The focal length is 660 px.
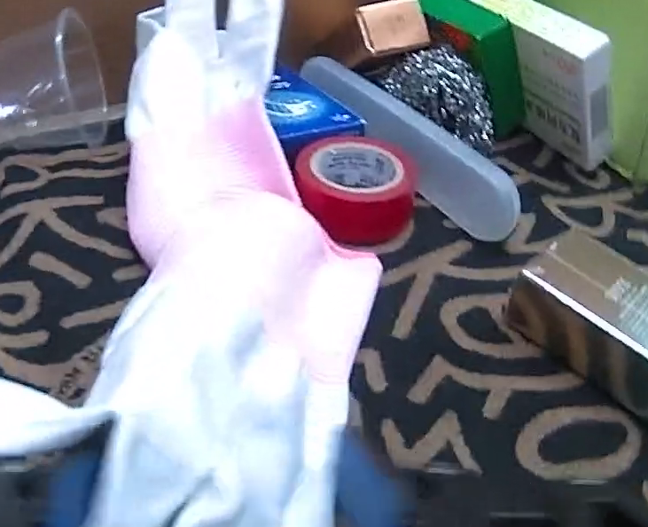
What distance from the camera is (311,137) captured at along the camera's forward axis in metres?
0.27

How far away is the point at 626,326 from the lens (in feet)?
0.61

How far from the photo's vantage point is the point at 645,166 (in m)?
0.29

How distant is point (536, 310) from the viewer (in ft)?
0.67

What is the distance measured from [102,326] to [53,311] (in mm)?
19

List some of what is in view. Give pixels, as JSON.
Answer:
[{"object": "tipped clear cup", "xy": [24, 84]}]

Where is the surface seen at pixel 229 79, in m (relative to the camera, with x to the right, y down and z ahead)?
(-0.037, -0.075, 0.261)

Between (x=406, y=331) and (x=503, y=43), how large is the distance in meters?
0.15

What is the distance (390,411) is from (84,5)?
241 millimetres

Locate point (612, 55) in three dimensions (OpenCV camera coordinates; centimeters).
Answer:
(12.9, -9.0, 26.1)

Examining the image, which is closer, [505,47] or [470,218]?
[470,218]

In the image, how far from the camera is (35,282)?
21.6 cm

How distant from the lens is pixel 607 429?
18.7 centimetres

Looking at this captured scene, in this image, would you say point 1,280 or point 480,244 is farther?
point 480,244

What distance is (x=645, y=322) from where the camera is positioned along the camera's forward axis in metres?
0.19

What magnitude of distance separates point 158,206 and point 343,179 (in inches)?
2.81

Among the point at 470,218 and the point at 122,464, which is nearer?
the point at 122,464

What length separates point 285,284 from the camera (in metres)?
0.19
